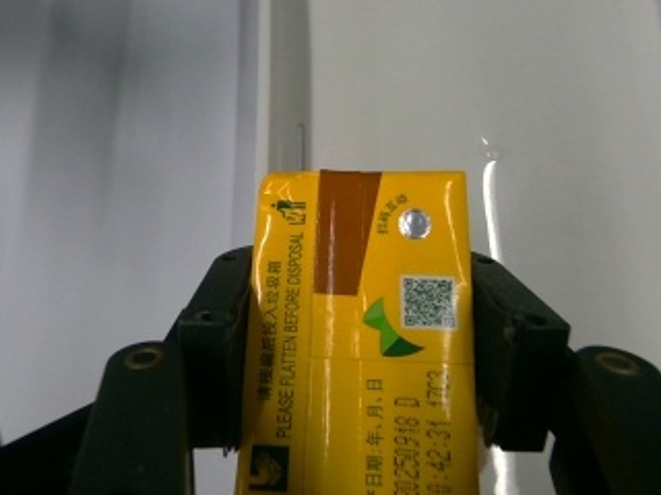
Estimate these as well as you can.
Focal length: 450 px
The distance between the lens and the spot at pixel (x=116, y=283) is 189mm.
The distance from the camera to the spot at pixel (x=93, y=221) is 196mm.
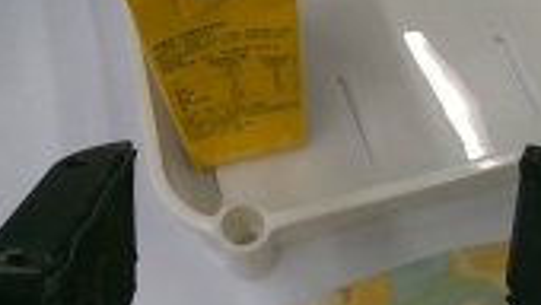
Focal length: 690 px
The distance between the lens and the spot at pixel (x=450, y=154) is 240mm.
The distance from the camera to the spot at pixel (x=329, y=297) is 196mm.
